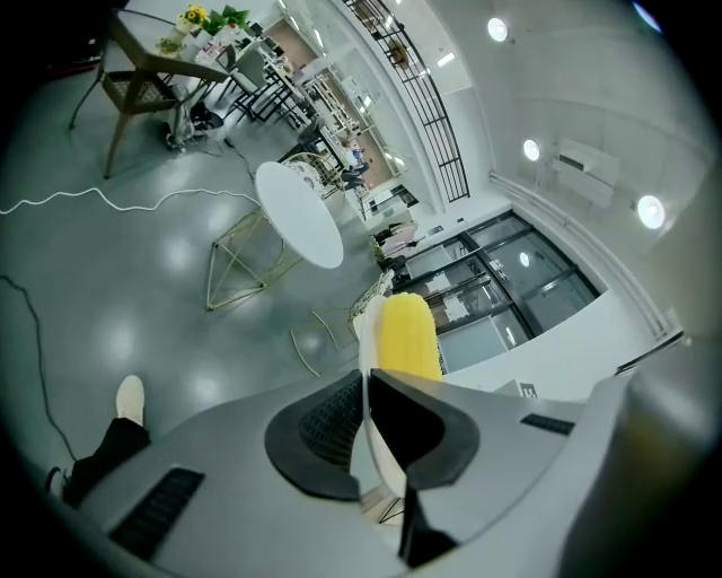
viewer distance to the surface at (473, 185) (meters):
4.60
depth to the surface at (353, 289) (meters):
2.54
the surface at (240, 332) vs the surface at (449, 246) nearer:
surface at (240, 332)
